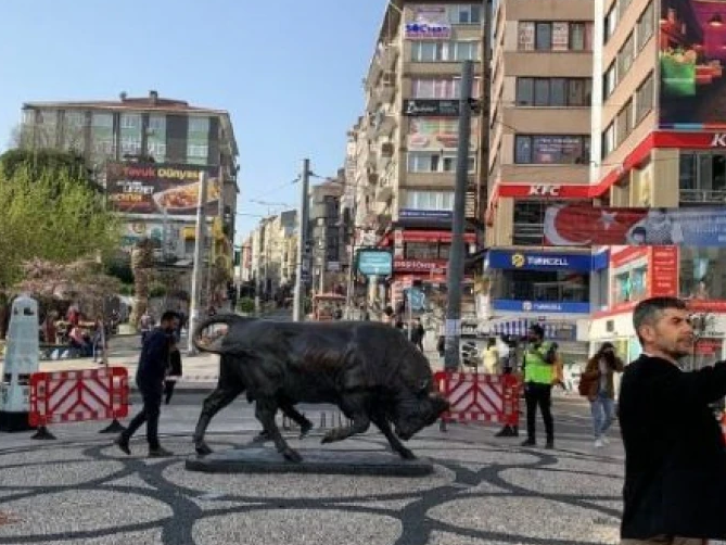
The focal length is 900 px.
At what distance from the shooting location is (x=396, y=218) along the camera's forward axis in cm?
6637

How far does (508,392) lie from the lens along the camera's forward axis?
16566 mm

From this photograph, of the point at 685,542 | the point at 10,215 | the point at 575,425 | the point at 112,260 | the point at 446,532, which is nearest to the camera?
the point at 685,542

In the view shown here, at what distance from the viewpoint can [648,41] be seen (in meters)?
34.7

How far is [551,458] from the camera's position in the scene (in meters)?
12.9

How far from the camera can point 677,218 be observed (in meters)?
23.6

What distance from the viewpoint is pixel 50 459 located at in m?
11.6

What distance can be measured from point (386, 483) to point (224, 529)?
2.72 meters

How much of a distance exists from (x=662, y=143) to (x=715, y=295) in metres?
5.81

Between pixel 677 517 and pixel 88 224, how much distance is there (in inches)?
2241

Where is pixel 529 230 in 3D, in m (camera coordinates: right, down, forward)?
(9.22, -2.31, 50.25)

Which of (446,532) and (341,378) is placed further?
(341,378)

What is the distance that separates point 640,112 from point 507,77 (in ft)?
50.3

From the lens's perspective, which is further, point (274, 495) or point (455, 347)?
point (455, 347)

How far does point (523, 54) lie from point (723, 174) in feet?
64.3

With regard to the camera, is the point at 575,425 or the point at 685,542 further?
the point at 575,425

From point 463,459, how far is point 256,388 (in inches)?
132

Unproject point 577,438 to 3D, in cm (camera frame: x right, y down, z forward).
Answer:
(392, 302, 1645)

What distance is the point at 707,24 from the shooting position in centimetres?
3171

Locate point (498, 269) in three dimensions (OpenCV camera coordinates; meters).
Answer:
(7.61, -0.14, 50.72)

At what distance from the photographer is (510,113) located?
5043 cm

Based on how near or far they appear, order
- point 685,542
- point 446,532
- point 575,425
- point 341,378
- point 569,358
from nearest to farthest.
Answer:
point 685,542
point 446,532
point 341,378
point 575,425
point 569,358

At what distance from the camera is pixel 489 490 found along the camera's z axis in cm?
980
